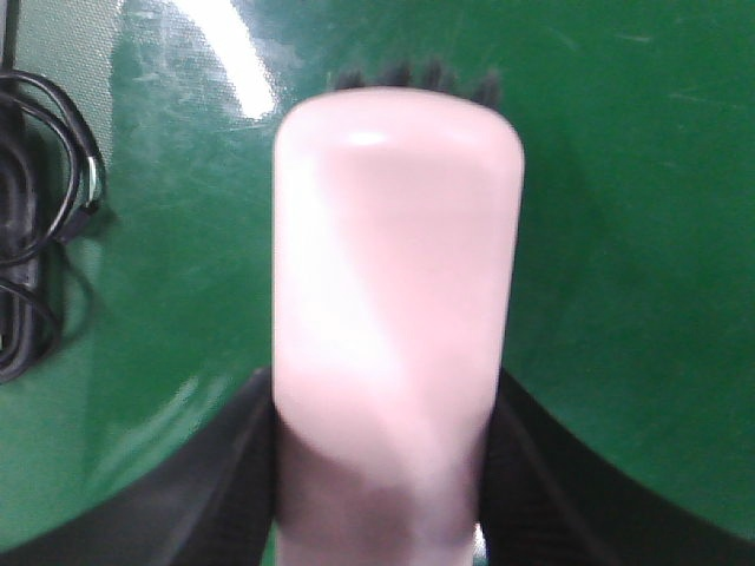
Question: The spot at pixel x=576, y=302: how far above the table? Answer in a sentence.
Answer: It's 0.0 inches up.

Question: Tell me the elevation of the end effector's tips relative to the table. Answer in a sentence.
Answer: The tips are 4.1 inches up.

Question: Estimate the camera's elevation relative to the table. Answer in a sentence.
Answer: It's 8.3 inches up.

